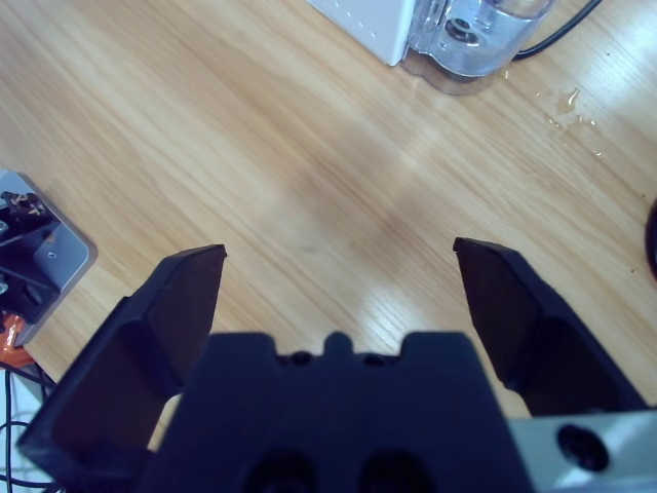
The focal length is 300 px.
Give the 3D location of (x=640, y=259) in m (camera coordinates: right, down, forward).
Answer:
(0.237, -0.001, 0.233)

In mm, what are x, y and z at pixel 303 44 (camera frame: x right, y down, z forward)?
(-27, -177, 249)

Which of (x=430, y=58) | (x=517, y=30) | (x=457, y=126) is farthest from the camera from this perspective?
(x=457, y=126)

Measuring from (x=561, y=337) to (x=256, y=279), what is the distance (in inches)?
8.26

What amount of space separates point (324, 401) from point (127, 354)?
0.173 feet

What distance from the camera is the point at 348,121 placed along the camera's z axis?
0.245 m

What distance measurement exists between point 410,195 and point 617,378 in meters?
0.197

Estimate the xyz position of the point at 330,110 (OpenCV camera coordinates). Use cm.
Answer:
(-0.6, -12.2, 24.6)

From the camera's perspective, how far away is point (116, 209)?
0.827 feet

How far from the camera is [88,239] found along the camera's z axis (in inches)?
9.94

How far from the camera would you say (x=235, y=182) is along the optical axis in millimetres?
248

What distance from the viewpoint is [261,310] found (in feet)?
0.803

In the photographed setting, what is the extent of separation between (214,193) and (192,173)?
25 millimetres

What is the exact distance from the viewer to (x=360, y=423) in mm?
44

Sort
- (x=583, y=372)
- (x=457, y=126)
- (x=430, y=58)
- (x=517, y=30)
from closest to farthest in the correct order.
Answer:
(x=583, y=372) < (x=517, y=30) < (x=430, y=58) < (x=457, y=126)

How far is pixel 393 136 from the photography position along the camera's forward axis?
244mm

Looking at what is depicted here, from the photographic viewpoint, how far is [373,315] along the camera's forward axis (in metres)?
0.241

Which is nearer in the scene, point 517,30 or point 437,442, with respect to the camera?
point 437,442

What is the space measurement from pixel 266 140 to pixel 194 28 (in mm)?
116

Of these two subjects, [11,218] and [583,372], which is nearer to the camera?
[583,372]

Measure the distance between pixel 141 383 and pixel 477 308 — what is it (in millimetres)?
101

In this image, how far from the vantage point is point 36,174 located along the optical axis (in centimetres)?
25.6
